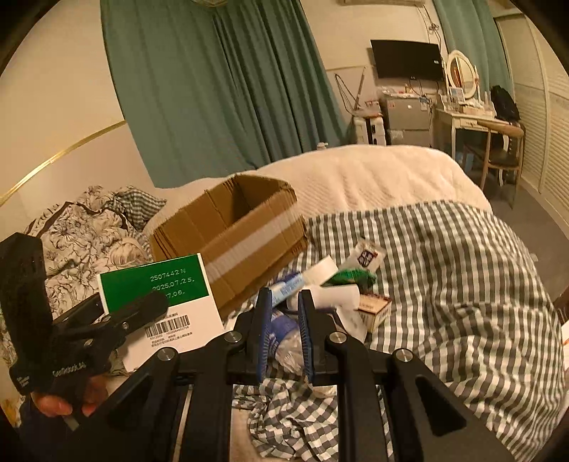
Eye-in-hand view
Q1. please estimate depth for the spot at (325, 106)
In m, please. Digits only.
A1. 1.955

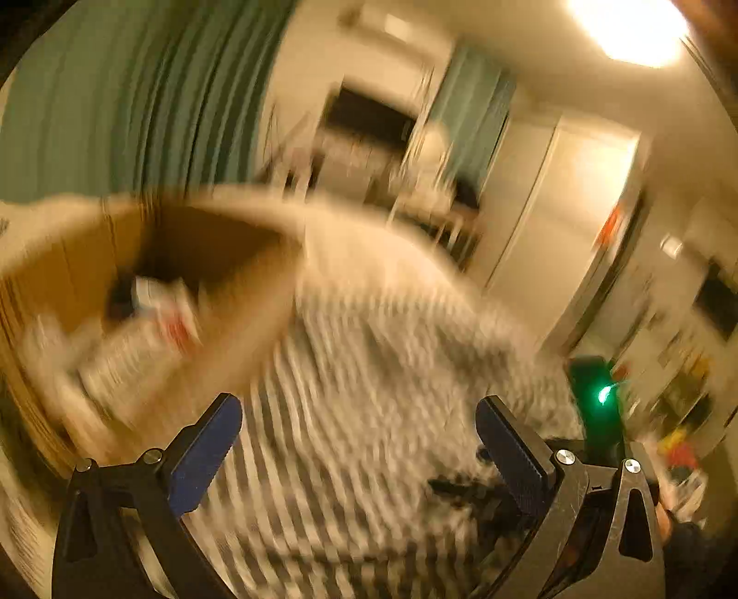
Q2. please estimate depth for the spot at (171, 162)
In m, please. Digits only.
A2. 1.597

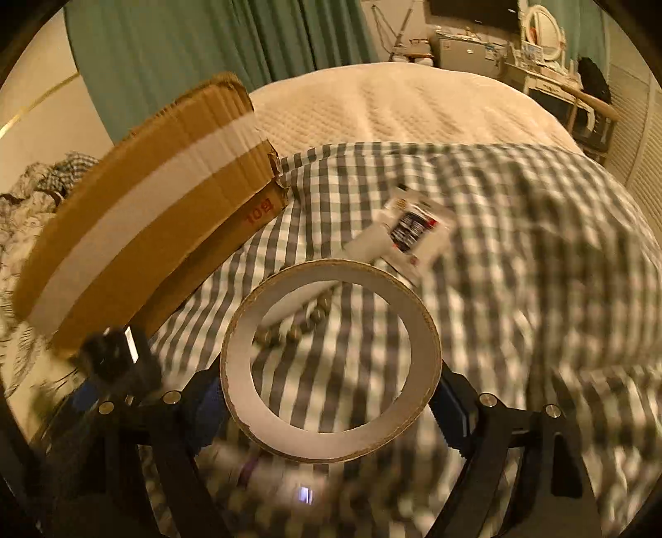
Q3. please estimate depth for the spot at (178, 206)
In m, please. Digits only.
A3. 0.164

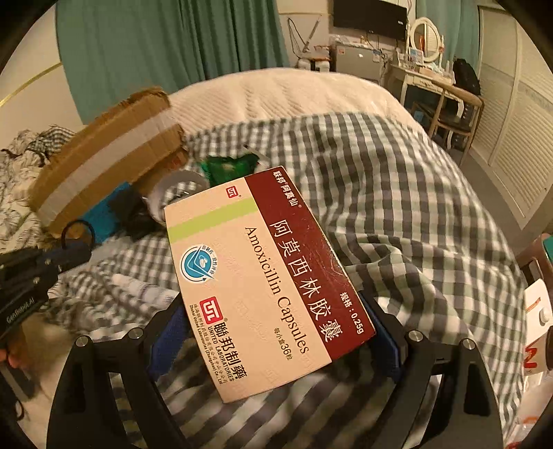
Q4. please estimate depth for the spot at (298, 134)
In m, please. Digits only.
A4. 0.279

